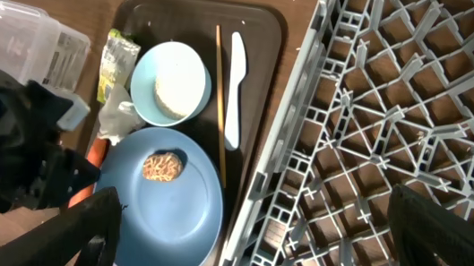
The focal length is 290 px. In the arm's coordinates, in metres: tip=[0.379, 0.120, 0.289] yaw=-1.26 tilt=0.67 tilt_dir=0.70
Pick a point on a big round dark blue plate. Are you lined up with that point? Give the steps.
Big round dark blue plate: at (171, 225)
Where the gripper would land if it went straight down: (324, 171)
Offset right in the image ≈ -0.220 m
Offset up in the image ≈ -0.082 m
Image right, in the arm's axes = (cos(yaw), sin(yaw)) = (cos(-1.26), sin(-1.26)) = (0.306, -0.952)
Image up, in the arm's axes = (-sin(yaw), cos(yaw)) = (0.952, 0.306)
Move = offset right * image right + offset up * image up = -0.220 * (0.306, -0.952) + (-0.082) * (0.952, 0.306) = (-0.145, 0.184) m
Goal = tip + move = (0.379, 0.120) + (-0.145, 0.184) = (0.234, 0.304) m
Length of the move = sqrt((-0.145)^2 + 0.184^2) = 0.234 m
Lined up (within 0.02 m)? 0.234 >= 0.02, so no
